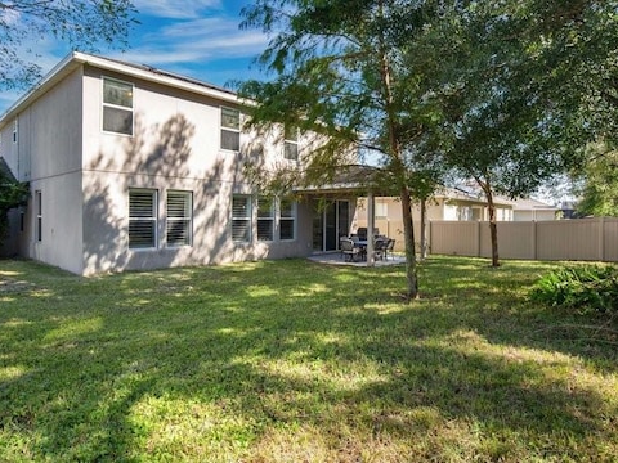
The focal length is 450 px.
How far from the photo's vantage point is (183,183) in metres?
12.6

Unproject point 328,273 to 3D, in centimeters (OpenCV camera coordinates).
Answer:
(52, 109, 1175)

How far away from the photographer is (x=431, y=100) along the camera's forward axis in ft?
21.8

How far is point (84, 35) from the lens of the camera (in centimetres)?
544

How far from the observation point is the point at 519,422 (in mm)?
3291

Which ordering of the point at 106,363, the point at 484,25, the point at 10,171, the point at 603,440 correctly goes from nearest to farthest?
1. the point at 603,440
2. the point at 106,363
3. the point at 484,25
4. the point at 10,171

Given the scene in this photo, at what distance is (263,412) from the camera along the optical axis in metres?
3.44

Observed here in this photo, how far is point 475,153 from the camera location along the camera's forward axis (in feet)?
21.2

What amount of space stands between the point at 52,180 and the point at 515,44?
464 inches

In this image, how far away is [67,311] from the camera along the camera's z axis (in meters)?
6.95

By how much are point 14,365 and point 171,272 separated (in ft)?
23.6

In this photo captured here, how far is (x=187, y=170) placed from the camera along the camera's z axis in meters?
12.7

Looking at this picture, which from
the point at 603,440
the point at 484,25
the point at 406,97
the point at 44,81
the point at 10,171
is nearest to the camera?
the point at 603,440

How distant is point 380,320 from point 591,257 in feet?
40.8

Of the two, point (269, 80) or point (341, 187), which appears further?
point (341, 187)

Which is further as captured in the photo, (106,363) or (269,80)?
(269,80)

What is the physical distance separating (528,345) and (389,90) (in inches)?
169

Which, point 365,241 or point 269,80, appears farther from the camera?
point 365,241

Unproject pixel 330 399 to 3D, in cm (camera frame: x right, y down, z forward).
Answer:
(17, 138, 369)

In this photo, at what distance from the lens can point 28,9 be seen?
4.98m

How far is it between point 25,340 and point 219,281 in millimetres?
5043

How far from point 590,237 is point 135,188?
1469 centimetres

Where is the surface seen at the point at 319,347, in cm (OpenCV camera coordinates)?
(12, 131, 504)
